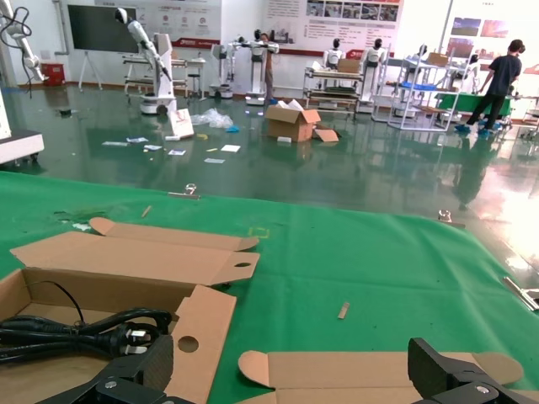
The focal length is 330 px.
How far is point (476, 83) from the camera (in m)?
4.812
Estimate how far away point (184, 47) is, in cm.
544.1
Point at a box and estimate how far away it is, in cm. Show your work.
Location: (292, 124)
Opposite edges: (269, 122), (312, 127)
Span in pixels = √((312 − 269)² + (127 − 122)²) = 43 px
Real span ≈ 54.6 cm
Distance = focal length × real span / span in pixels = 330 × 54.6 / 43 = 419.0 cm
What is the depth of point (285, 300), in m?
0.457
